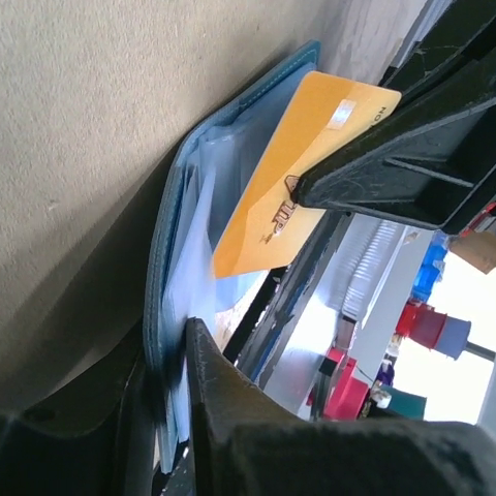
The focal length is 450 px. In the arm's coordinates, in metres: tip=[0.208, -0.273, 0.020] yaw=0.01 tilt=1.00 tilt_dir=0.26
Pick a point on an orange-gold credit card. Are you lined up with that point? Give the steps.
Orange-gold credit card: pixel (339, 105)
Where the gripper would land, going straight down: (134, 306)
Gap right in the picture ≈ 0.060 m
Gap up in the picture ≈ 0.061 m
Picture right, in the arm's axes = (cos(yaw), sin(yaw)) = (cos(0.01), sin(0.01)) = (1.000, 0.010)
Picture up, in the arm's axes = (-sin(yaw), cos(yaw)) = (-0.010, 1.000)
Move = gap right × picture right + gap up × picture up = 0.060 × (1.000, 0.010) + 0.061 × (-0.010, 1.000) = (0.059, 0.062) m
Goal = tip + move = (0.208, -0.273) + (0.059, 0.062) = (0.267, -0.211) m
Distance to move = √(0.059² + 0.062²) = 0.086 m
Lined up (within 0.02 m)? 0.086 ≥ 0.02, so no
